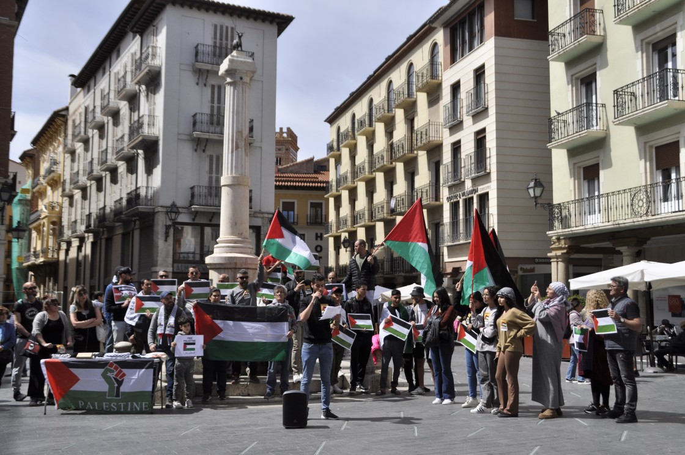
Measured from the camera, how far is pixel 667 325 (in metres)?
21.0

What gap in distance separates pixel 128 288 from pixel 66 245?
4605cm

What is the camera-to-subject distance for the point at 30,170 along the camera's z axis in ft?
250

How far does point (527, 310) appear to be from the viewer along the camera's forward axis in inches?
603

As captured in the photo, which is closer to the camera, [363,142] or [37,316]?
[37,316]

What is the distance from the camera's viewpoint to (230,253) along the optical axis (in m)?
17.2

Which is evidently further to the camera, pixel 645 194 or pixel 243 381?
pixel 645 194

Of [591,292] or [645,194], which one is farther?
[645,194]

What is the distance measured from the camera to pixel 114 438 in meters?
8.84

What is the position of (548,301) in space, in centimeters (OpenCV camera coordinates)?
(301, 109, 1070)

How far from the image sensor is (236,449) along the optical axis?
8148 millimetres

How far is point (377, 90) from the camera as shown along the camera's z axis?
154ft

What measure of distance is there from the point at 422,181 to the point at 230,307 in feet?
91.3

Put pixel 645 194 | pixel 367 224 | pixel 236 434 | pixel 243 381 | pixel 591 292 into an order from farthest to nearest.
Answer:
pixel 367 224, pixel 645 194, pixel 243 381, pixel 591 292, pixel 236 434

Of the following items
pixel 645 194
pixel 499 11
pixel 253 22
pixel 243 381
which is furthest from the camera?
pixel 253 22

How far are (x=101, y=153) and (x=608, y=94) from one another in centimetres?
3234

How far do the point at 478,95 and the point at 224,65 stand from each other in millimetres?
17745

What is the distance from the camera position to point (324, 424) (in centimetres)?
995

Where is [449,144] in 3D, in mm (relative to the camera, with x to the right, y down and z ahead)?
(5253, -4086, 35781)

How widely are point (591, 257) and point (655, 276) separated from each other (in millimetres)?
13675

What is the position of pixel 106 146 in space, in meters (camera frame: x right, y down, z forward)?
(-15.12, -5.18, 46.75)

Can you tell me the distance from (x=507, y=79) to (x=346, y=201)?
21340 millimetres

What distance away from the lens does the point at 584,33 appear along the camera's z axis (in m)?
26.1
